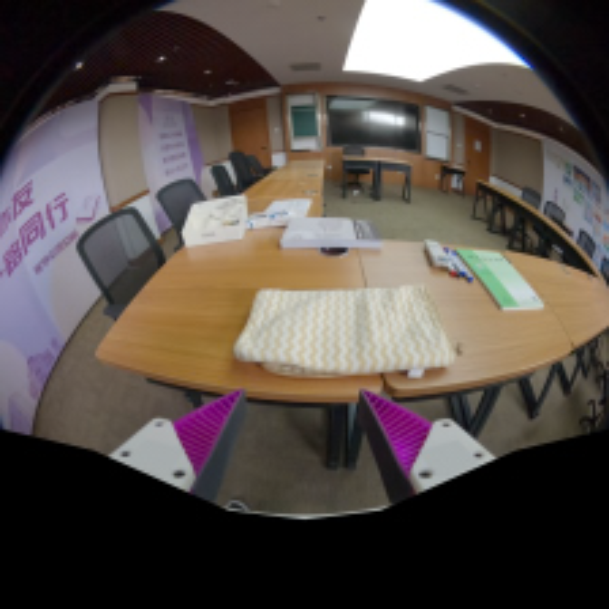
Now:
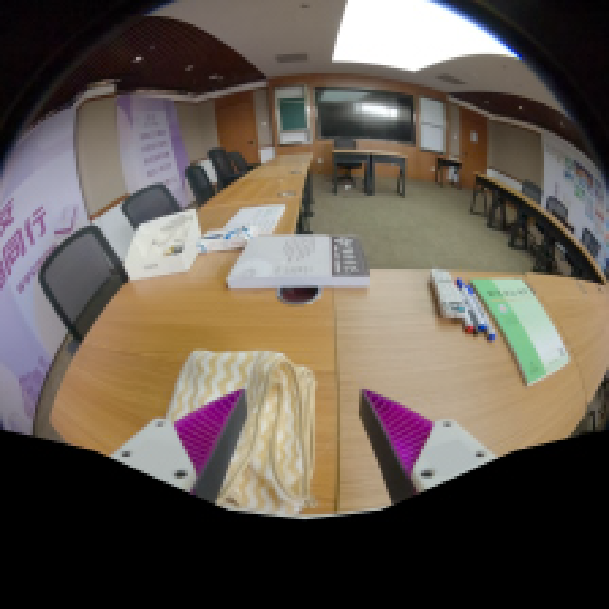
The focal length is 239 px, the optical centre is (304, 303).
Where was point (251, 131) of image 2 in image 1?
[264, 137]
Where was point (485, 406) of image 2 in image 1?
[468, 314]
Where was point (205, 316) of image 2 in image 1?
[266, 263]
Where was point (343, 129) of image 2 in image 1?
[352, 137]
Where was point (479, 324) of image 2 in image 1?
[460, 271]
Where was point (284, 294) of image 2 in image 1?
[323, 252]
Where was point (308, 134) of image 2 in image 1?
[319, 141]
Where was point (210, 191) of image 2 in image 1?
[232, 190]
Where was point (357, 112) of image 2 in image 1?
[365, 120]
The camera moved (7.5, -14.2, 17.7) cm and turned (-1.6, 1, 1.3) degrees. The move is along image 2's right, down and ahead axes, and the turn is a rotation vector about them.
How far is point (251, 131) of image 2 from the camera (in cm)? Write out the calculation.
Match in image 1: (264, 137)
Lens distortion: too large to triangulate
Depth ≈ 430.8 cm
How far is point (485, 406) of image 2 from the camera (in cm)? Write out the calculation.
Match in image 1: (468, 314)
Lens distortion: too large to triangulate
Depth ≈ 23.4 cm
